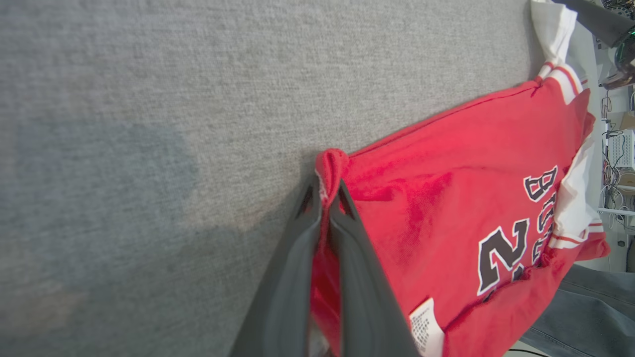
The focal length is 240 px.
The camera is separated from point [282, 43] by 9 centimetres.
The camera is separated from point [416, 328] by 13 centimetres.
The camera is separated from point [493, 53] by 18 centimetres.
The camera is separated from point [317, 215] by 8 centimetres.
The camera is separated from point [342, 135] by 11 centimetres.
